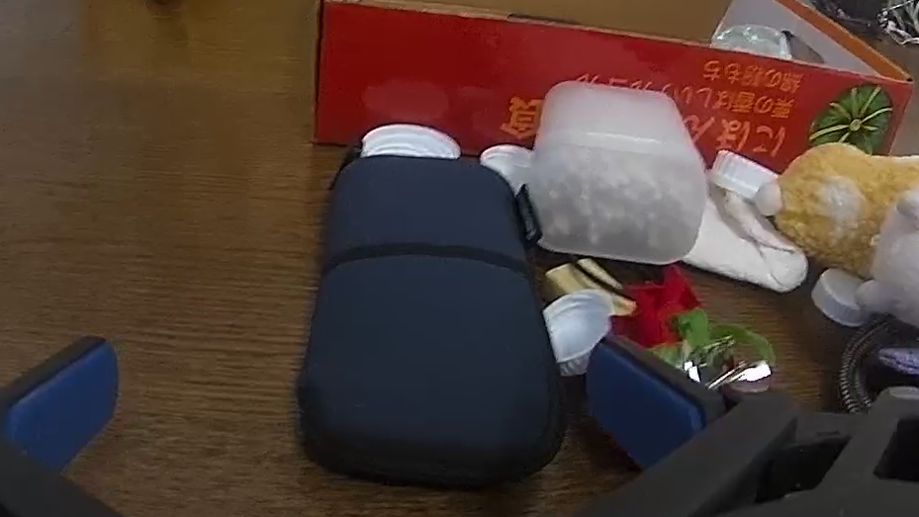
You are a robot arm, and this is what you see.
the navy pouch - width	67 mm
